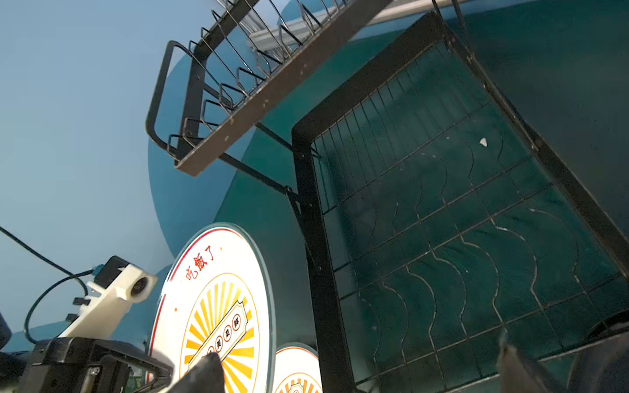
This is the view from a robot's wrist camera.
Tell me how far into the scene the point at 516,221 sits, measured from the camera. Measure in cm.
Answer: 28.4
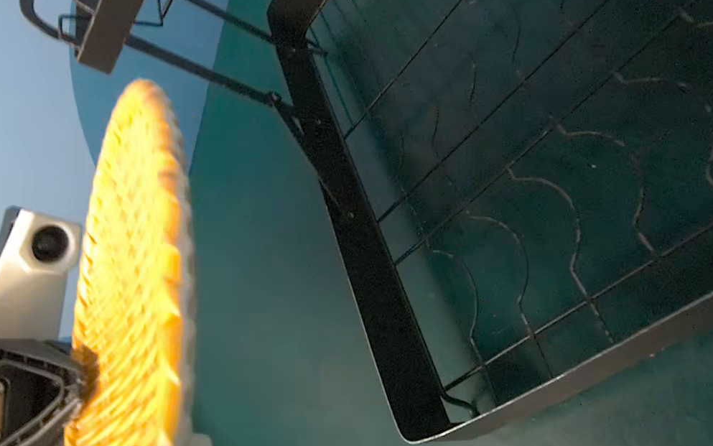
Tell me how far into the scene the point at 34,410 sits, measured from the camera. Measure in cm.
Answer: 21.9
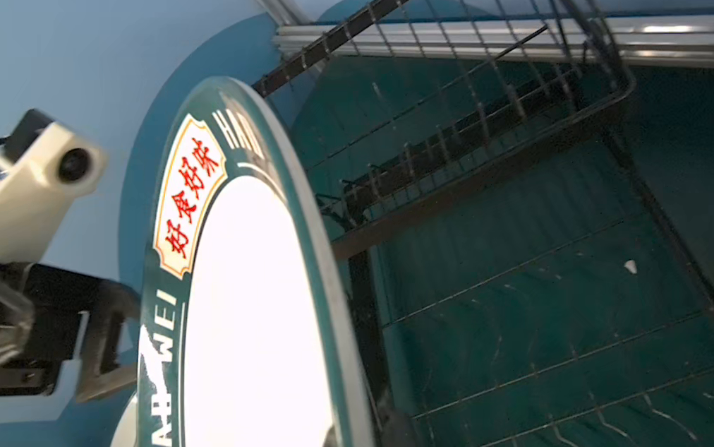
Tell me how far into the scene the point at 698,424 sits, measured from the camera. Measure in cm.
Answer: 35.9
